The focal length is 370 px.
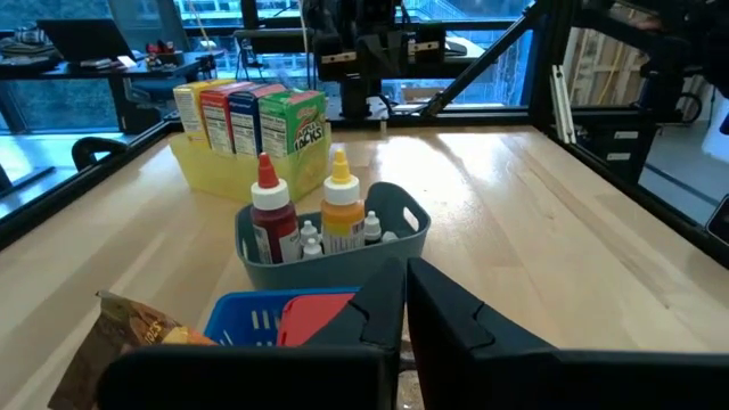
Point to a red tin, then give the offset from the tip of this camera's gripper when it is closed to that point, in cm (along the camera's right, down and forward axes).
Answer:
[313,319], offset (-3.6, 3.5, 7.0)

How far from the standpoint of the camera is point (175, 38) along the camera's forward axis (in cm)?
272.9

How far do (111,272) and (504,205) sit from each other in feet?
1.393

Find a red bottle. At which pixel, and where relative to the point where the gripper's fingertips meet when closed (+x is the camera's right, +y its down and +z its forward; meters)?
[270,216], offset (-0.083, -0.013, 0.168)

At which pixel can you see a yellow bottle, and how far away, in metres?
[340,205], 0.284 metres

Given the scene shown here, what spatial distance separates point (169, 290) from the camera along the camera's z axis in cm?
32.2

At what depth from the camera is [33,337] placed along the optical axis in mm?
278

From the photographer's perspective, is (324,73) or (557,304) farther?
(324,73)

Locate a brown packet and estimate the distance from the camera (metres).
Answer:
(125, 335), 0.149 metres

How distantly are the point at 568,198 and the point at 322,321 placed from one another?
398 mm

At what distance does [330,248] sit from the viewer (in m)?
0.305

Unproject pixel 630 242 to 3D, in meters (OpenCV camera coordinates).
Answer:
(0.271, 0.034, 0.376)

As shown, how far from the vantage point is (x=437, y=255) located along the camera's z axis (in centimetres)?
36.1

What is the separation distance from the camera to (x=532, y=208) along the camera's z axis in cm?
43.7

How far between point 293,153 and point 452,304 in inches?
14.85

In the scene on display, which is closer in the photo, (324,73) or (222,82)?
(222,82)

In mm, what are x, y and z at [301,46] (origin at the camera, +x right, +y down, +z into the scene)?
(-199, -486, 1097)

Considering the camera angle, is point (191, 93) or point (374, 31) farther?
point (374, 31)

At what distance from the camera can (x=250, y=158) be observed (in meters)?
0.434

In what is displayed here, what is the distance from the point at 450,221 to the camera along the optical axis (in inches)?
16.37

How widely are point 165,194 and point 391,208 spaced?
0.315 metres
